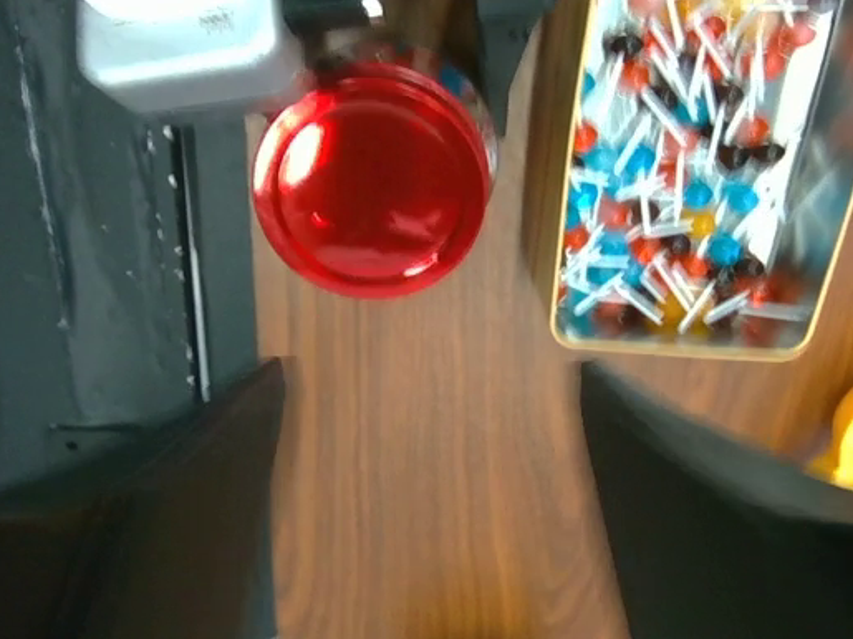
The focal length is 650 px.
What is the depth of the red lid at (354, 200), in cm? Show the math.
Physical size ≈ 6.5 cm
Endpoints: (281, 257), (469, 113)
Apparent size = √((469 - 281)² + (257 - 113)²) = 237 px
Depth = focal length · physical size / apparent size = 650 · 6.5 / 237 = 17.8 cm
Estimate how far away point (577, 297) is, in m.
0.309
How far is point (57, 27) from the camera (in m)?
0.279
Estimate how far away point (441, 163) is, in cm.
17.2
